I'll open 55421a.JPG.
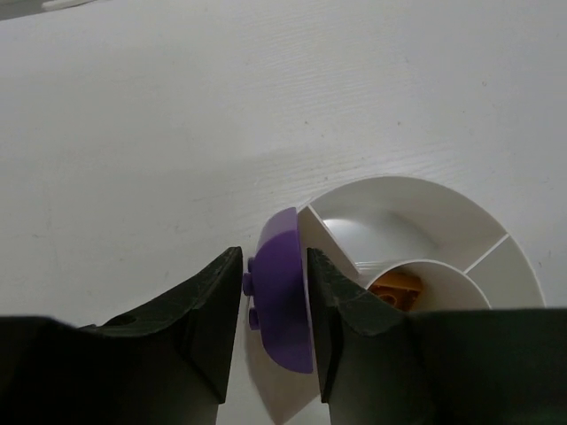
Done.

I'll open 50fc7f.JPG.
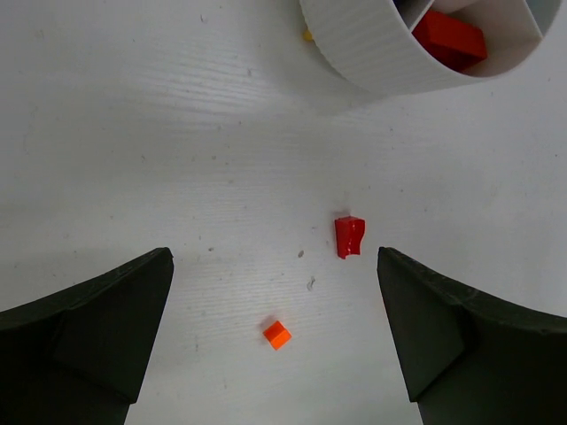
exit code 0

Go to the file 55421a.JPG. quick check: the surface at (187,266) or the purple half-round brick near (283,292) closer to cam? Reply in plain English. The purple half-round brick near (283,292) is closer to the camera.
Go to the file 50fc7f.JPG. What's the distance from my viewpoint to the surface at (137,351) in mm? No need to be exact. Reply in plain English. Its depth is about 118 mm.
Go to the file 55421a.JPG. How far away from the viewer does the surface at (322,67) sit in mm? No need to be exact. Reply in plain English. 285 mm.
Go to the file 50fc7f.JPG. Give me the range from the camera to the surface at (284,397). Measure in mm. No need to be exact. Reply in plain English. I'd estimate 287 mm.
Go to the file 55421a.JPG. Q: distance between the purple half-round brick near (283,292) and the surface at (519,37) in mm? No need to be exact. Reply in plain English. 325 mm
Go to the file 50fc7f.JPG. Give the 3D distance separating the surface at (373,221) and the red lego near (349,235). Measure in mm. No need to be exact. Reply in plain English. 37 mm
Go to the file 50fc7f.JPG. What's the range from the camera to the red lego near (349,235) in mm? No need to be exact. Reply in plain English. Roughly 270 mm from the viewpoint.
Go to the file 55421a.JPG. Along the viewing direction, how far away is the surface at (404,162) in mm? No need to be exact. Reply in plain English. I'd say 276 mm.
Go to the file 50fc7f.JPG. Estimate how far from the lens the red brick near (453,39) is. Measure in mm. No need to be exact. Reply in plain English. That's 199 mm.
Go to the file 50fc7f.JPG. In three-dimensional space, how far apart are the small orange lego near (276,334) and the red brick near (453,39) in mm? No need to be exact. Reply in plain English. 226 mm or so.
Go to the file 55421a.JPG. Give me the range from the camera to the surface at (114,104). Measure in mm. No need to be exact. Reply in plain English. Approximately 268 mm.
